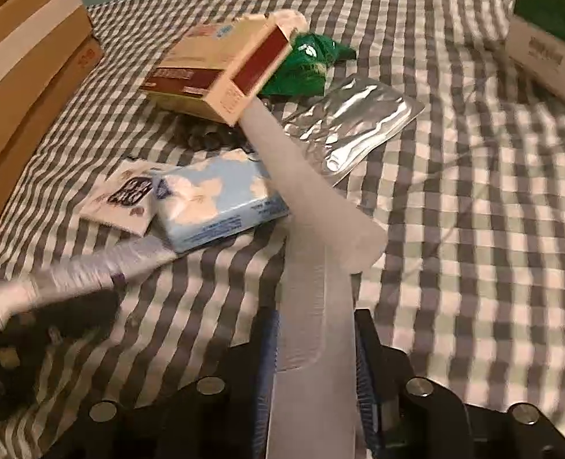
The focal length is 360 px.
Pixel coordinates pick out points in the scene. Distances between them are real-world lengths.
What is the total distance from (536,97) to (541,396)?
8.03 inches

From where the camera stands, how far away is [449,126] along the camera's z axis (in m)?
0.20

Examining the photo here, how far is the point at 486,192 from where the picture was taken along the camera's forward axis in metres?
0.17

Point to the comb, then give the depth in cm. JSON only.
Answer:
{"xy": [312, 394], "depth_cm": 10.9}

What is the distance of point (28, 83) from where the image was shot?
0.26 m

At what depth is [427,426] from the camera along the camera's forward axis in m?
0.06

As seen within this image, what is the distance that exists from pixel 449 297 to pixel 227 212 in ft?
0.38

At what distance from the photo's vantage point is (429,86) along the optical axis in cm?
22.5

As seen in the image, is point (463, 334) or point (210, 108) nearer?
point (463, 334)

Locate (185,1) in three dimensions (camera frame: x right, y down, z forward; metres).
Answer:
(-0.135, -0.297, 0.389)

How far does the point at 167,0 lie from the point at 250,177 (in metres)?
0.38

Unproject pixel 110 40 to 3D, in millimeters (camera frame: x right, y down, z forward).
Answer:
(-235, -247, 389)

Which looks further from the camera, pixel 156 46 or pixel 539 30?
pixel 156 46

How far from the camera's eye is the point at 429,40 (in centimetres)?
25.9

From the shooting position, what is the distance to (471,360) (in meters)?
0.13

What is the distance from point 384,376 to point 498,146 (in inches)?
6.75

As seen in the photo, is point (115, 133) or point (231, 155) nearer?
point (231, 155)

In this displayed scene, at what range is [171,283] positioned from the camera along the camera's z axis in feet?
0.61
